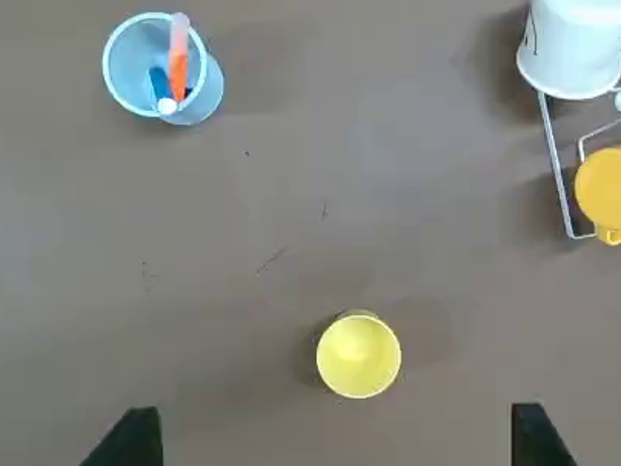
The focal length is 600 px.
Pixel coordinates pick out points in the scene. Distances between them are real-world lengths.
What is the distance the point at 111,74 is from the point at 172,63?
52mm

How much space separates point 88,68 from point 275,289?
29.9cm

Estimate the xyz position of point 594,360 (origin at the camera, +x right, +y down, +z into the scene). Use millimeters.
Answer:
(299, 135, 607)

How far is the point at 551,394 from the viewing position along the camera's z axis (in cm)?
61.3

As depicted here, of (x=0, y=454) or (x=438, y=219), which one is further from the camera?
(x=0, y=454)

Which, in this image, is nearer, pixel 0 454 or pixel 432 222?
pixel 432 222

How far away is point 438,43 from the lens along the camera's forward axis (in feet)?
1.956

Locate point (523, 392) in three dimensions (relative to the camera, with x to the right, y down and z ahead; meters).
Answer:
(0.224, 0.169, 0.616)

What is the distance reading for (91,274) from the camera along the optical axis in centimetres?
64.3

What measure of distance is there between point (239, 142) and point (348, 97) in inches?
4.78

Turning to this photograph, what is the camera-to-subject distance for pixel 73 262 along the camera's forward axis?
0.644 m

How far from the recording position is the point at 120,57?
0.540 meters

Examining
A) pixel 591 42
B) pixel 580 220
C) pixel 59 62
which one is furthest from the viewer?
pixel 59 62

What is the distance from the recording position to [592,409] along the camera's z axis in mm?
611

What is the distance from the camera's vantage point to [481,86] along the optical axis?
59.6 centimetres

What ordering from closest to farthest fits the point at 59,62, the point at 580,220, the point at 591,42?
the point at 591,42 < the point at 580,220 < the point at 59,62

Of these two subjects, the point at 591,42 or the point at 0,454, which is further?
the point at 0,454

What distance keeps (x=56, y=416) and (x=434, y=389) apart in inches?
15.53

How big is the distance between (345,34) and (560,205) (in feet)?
0.938

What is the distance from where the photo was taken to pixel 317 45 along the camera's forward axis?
60.7 centimetres

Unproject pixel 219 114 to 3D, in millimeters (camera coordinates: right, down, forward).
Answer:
(-93, -122, 620)

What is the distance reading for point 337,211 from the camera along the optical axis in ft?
2.027

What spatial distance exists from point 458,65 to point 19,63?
17.82 inches
